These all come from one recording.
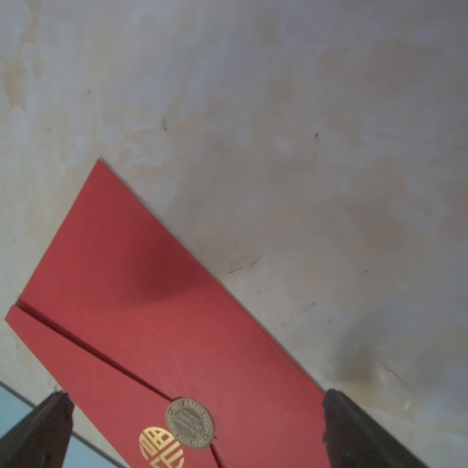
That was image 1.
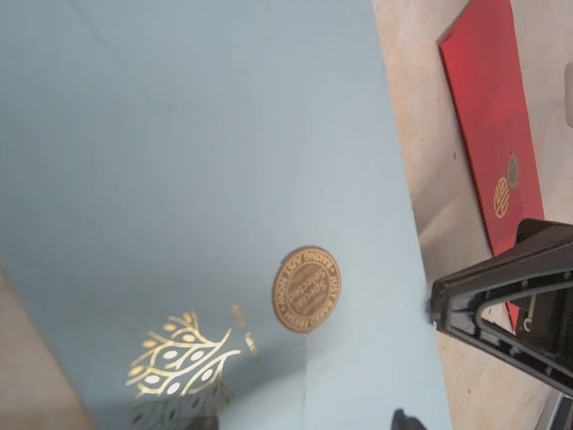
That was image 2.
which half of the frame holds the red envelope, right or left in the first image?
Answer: Left.
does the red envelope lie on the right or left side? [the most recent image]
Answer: Right.
